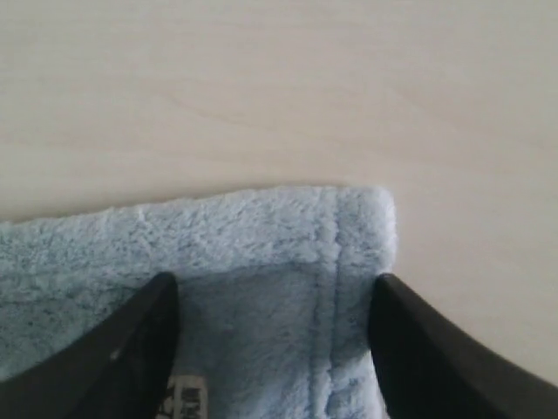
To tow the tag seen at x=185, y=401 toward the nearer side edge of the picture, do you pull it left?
Yes.
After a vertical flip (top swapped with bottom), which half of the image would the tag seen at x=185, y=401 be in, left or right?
Left.
